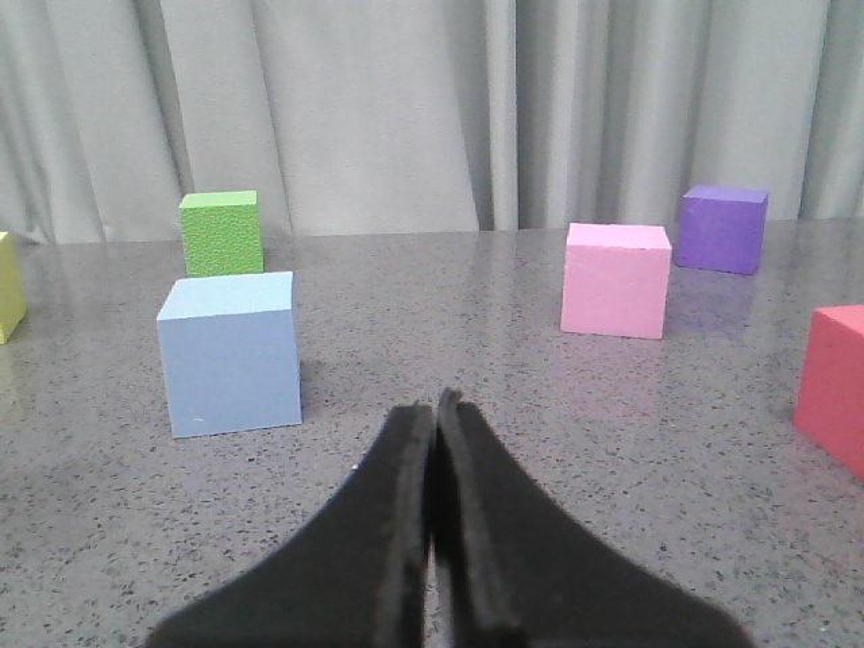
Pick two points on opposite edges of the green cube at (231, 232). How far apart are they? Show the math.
Real size: about 6.2 cm
Edges: (183, 236), (261, 230)
Size in the image = sqrt((261 - 183)^2 + (236 - 230)^2) = 78 px
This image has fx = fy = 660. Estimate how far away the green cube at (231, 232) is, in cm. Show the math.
Depth = focal length * real size / size in the image = 660 * 6.2 / 78 = 52.5 cm
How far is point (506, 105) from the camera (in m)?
0.67
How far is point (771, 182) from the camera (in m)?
0.72
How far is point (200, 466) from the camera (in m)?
0.29
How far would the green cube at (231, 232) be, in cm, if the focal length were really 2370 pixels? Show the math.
Depth = focal length * real size / size in the image = 2370 * 6.2 / 78 = 188.4 cm
